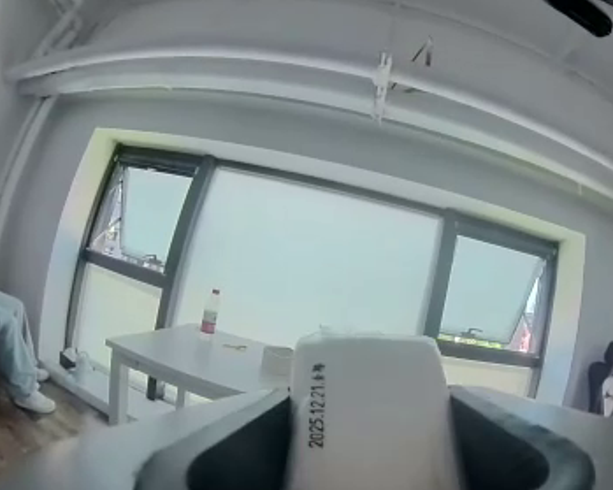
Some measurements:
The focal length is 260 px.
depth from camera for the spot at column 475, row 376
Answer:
138.1cm
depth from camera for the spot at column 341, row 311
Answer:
161.4cm
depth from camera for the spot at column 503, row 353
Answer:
133.1cm
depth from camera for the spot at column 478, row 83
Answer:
87.4cm
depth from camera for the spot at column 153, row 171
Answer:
189.2cm
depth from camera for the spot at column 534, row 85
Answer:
85.3cm
